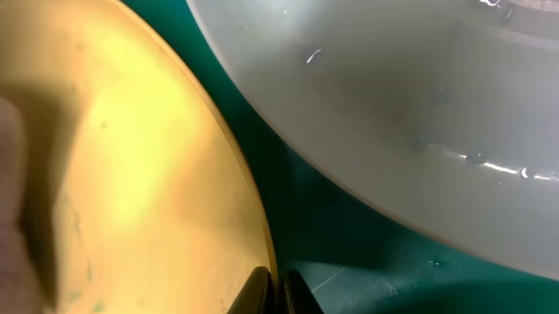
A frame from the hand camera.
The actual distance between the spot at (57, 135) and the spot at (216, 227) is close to 2.6 inches.
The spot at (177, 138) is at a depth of 4.3 inches.
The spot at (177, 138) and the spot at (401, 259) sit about 2.9 inches from each other.
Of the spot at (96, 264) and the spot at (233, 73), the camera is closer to the spot at (233, 73).
